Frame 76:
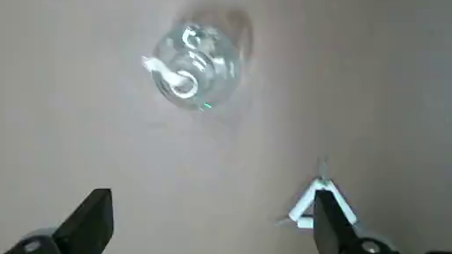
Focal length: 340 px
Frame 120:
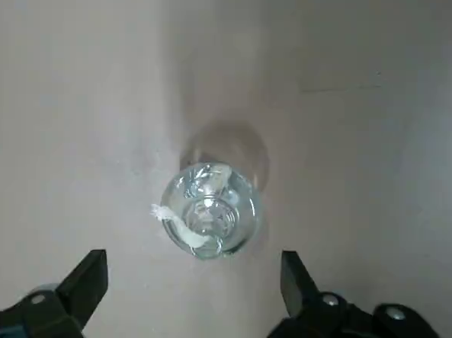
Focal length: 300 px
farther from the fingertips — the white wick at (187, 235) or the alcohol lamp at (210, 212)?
the alcohol lamp
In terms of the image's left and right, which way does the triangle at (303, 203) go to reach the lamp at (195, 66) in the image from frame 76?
left
